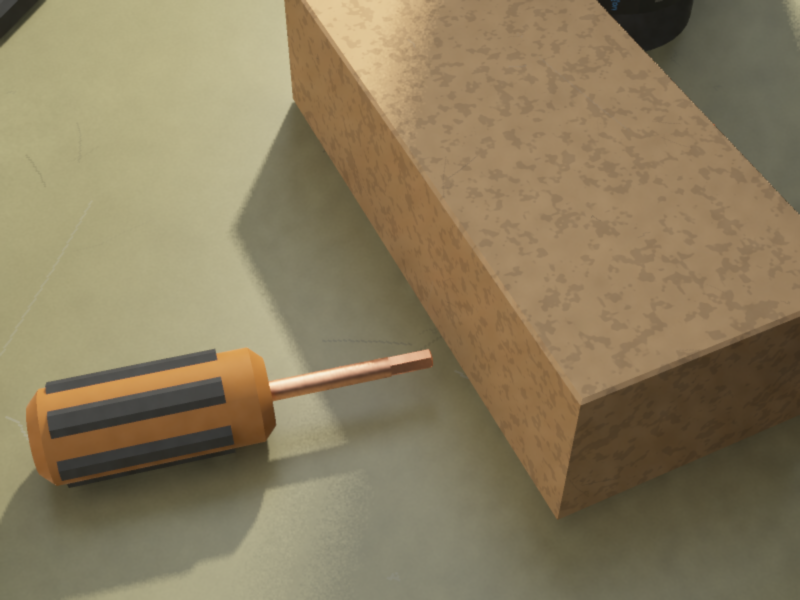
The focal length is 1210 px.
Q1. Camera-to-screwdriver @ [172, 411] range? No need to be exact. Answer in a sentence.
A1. The depth is 26 cm.

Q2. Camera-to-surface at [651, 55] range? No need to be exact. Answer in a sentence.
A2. The depth is 37 cm.

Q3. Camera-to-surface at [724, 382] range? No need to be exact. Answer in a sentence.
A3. The depth is 25 cm.

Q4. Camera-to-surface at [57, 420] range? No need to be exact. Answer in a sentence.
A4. The depth is 25 cm.

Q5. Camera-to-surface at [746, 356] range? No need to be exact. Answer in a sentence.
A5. The depth is 25 cm.

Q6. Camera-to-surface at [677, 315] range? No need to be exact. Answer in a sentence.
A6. The depth is 24 cm.

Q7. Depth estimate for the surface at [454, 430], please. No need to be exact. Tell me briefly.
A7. 28 cm from the camera.

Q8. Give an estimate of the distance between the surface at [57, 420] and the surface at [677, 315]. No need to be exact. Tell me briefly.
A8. Roughly 13 cm in a straight line.

